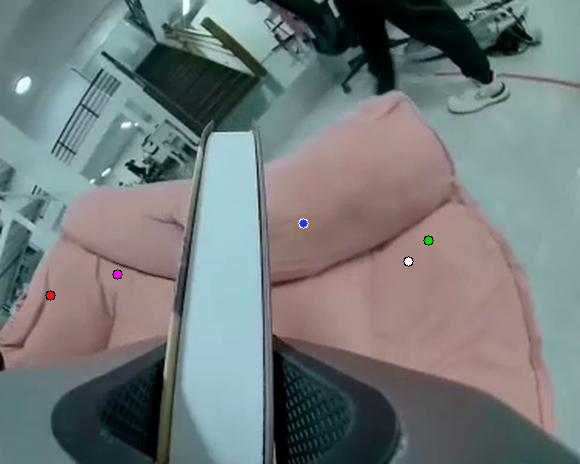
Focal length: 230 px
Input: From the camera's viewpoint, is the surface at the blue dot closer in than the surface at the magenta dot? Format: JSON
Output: {"answer": true}
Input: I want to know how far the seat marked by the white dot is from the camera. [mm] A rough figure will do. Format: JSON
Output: {"answer_mm": 296}
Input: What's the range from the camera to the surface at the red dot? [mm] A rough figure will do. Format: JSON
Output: {"answer_mm": 280}
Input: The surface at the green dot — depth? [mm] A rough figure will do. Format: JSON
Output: {"answer_mm": 288}
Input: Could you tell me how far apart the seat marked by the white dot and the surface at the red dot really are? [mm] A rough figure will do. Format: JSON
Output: {"answer_mm": 590}
